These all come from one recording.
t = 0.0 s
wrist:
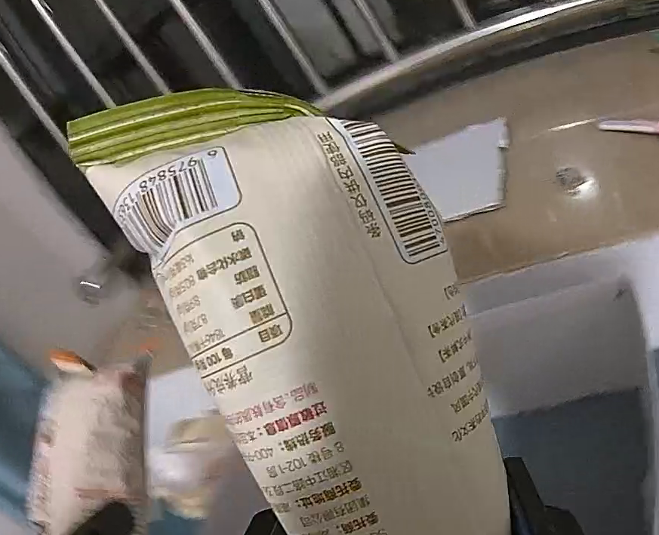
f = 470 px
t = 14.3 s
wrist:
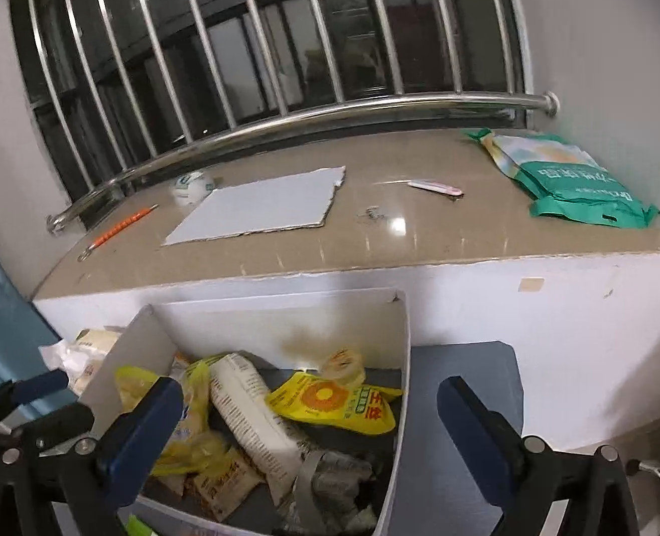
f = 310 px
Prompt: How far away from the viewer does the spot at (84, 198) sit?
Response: 24.8 inches

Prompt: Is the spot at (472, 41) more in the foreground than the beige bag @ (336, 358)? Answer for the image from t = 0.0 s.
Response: No

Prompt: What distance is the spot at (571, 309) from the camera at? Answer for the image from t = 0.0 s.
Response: 10.5 inches

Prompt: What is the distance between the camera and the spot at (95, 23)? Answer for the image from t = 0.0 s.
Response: 28.9 inches

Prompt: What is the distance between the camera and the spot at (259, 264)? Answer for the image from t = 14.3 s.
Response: 13.0 inches

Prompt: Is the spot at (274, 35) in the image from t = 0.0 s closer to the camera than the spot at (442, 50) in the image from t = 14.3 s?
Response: No

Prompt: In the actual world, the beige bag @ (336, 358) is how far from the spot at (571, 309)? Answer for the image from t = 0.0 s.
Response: 9.6 inches

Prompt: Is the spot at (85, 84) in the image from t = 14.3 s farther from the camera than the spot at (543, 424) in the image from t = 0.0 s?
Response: Yes

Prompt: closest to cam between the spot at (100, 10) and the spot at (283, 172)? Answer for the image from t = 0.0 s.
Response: The spot at (283, 172)

